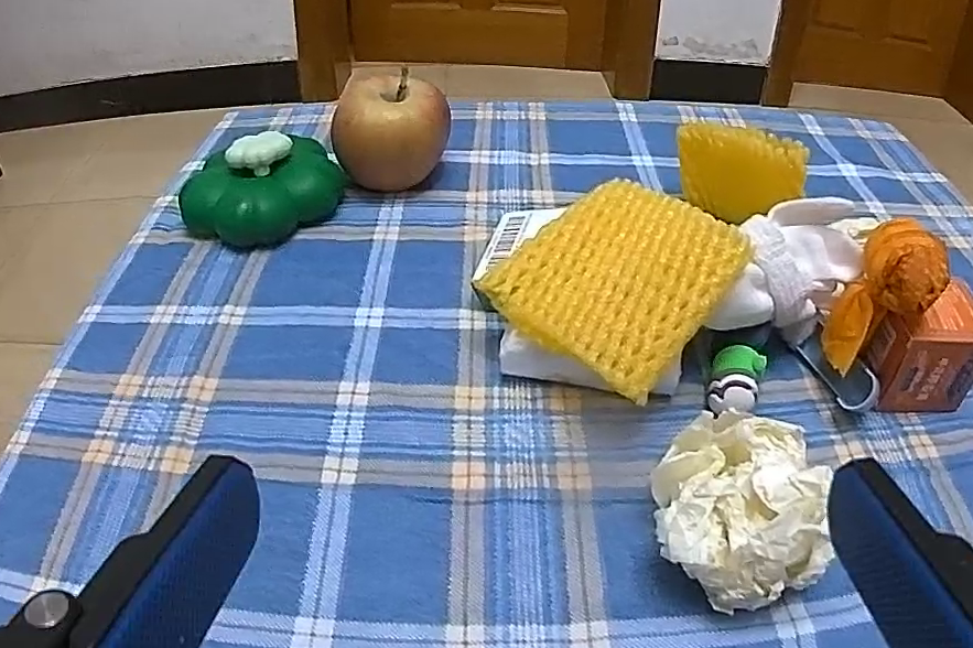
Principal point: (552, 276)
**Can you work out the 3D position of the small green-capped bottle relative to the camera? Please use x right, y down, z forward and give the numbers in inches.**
(2.9, 1.7, 10.1)

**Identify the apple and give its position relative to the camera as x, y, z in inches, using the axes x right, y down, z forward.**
(-3.3, -2.9, 14.0)

